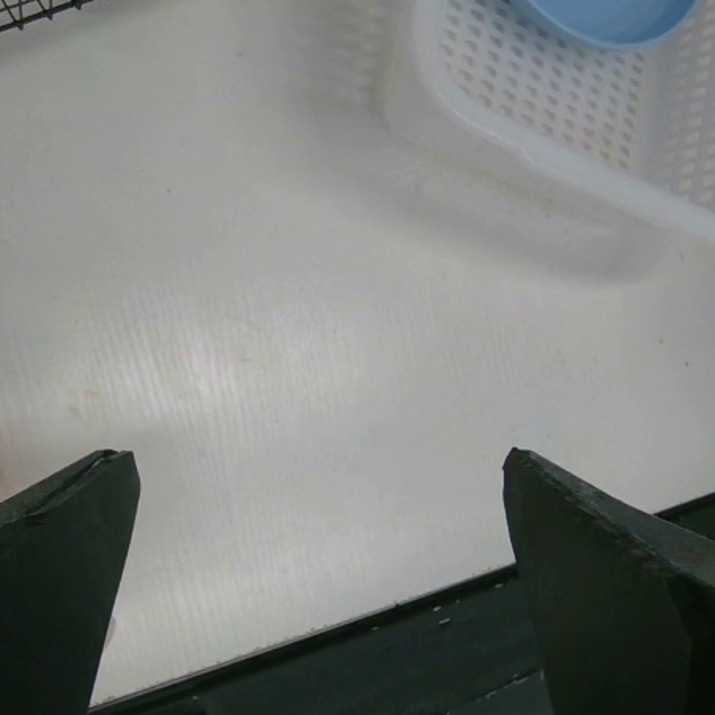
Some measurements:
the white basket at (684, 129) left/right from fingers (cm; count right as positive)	+23
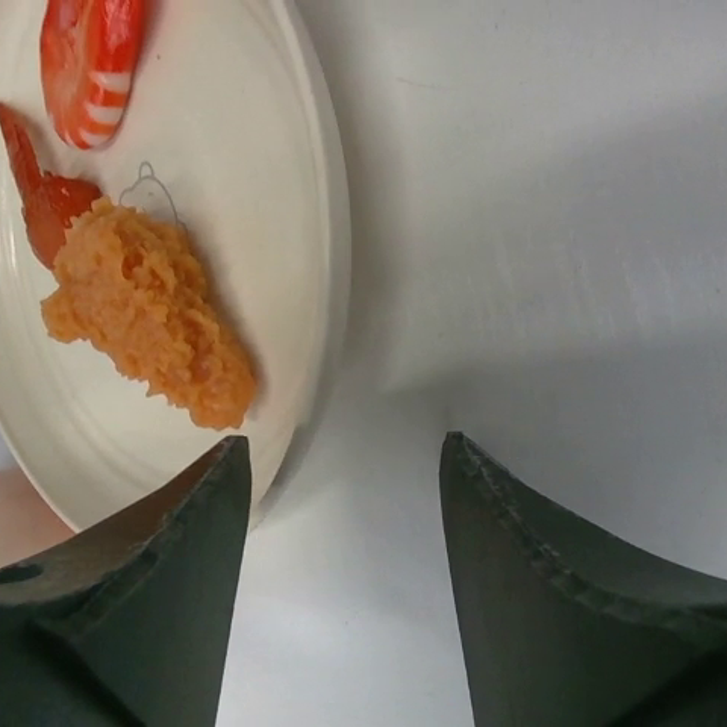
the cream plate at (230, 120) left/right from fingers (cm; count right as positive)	-3
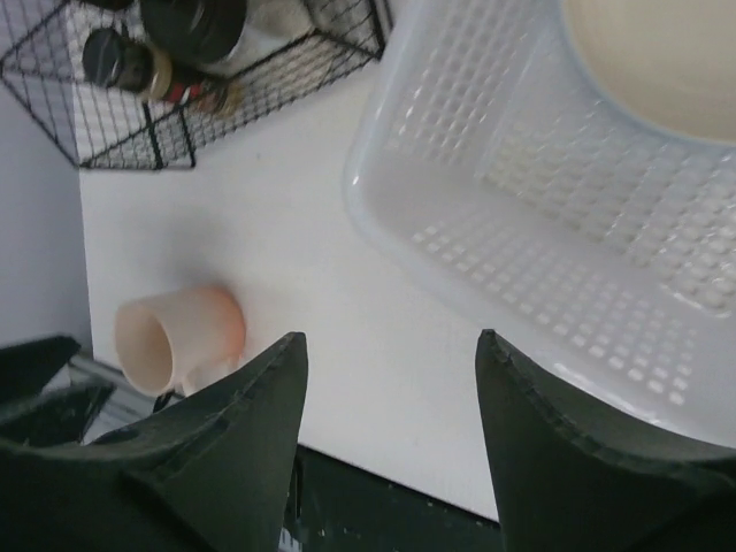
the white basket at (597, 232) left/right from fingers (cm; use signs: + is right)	+13
